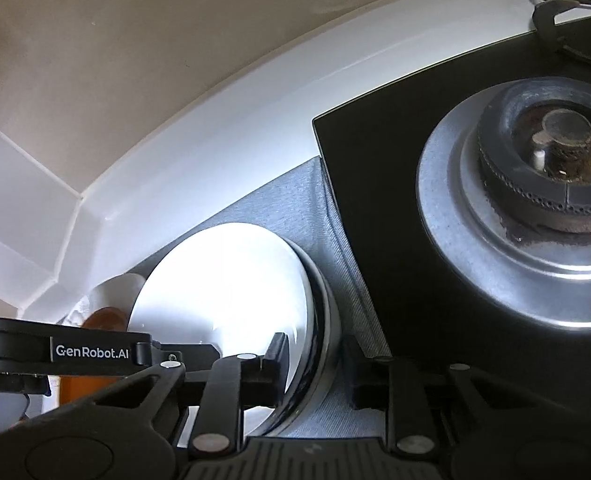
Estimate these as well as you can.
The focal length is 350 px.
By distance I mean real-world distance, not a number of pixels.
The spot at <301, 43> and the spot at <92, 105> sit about 26.0 centimeters from each other.
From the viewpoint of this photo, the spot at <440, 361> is 16.2 centimeters away.
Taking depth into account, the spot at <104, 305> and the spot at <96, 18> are 30.5 centimeters apart.
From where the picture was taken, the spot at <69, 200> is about 43.8 centimeters away.
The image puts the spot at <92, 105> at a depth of 35.6 centimeters.
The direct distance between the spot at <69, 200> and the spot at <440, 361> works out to 51.1 centimeters.
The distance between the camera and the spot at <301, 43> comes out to 33.5 centimeters.
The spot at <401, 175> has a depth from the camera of 23.8 centimeters.
